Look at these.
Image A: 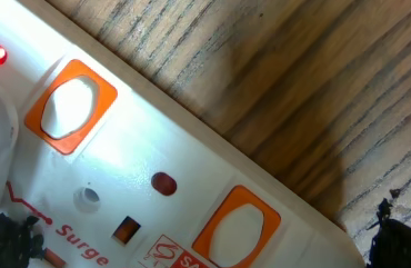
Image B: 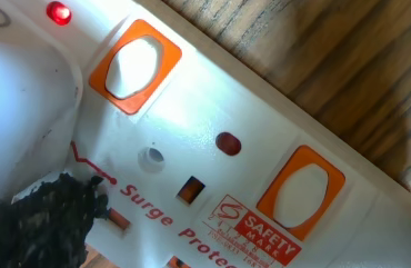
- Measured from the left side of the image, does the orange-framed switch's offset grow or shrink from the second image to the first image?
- Shrink
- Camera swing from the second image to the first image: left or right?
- Right
